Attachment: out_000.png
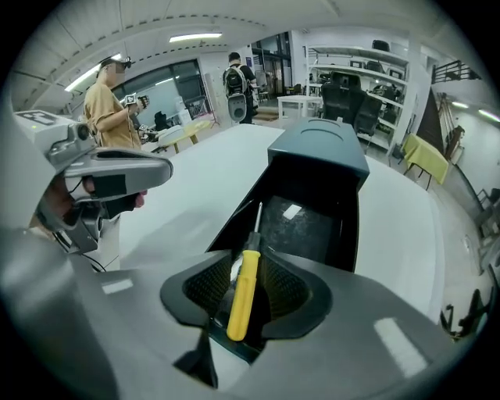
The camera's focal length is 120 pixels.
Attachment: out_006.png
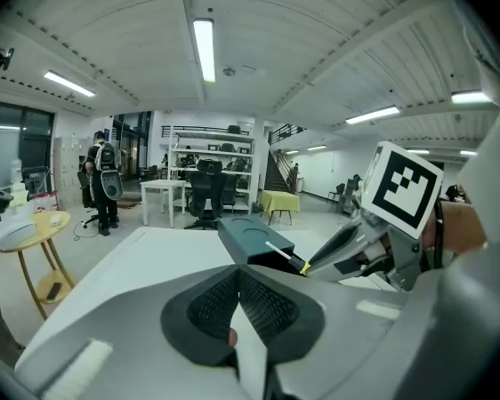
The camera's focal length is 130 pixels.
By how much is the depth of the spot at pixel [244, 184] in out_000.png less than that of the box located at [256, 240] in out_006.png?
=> 12.7 centimeters
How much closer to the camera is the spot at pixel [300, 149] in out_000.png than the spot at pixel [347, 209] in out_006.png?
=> 426.8 centimeters
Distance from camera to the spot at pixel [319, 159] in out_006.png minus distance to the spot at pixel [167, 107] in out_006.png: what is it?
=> ~298.2 centimeters
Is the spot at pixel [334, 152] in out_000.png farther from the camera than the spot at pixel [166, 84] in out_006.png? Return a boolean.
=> false
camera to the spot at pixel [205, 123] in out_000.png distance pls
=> ~102.8 centimeters
